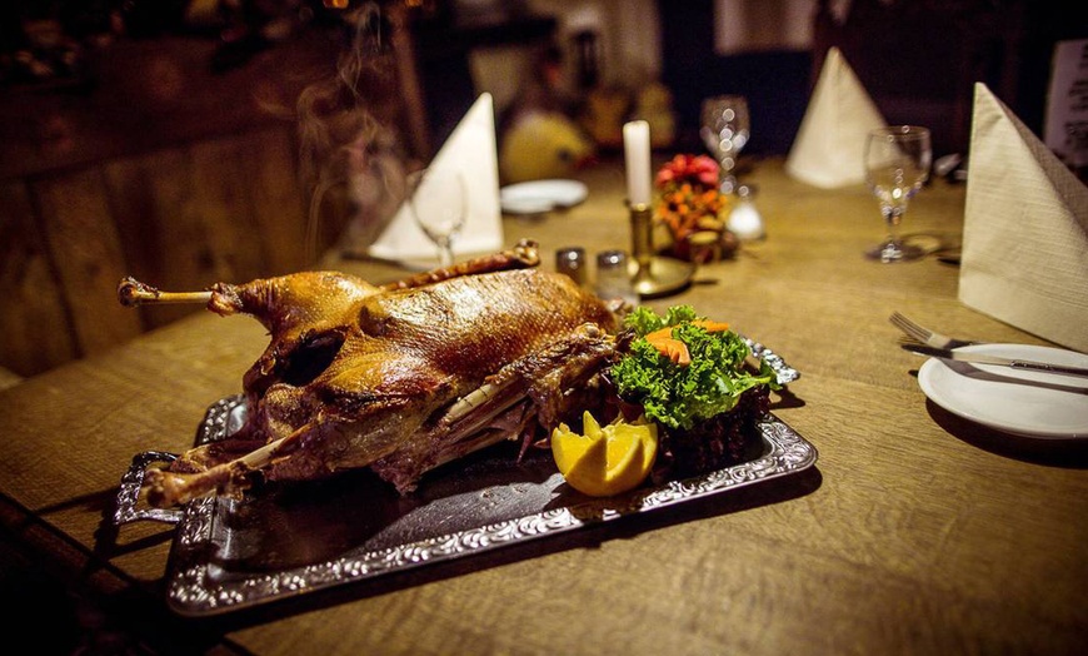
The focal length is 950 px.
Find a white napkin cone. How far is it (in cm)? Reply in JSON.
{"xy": [478, 185], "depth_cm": 123.6}
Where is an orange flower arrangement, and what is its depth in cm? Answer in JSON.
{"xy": [690, 202], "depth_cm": 110.6}
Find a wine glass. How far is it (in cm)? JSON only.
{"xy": [897, 182], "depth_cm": 103.3}
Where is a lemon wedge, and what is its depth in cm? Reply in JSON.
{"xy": [605, 455], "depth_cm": 65.3}
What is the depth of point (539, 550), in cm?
63.9
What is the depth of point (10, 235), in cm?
115.9
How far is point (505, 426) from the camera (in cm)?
71.9
